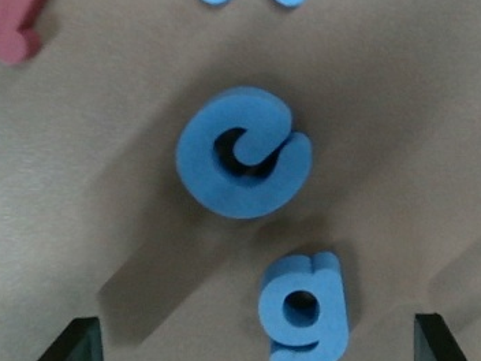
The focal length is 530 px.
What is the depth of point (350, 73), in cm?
13.2
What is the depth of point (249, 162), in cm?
13.2
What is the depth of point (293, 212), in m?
0.14
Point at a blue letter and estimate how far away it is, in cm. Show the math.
Pixel: (308, 330)
Edges: (259, 319), (345, 308)
Span in the image = sqrt((345 - 259)**2 + (319 - 308)**2) = 87 px
Physical span ~ 2.4 cm
Depth = focal length * physical span / span in the image = 530 * 2.4 / 87 = 14.6 cm
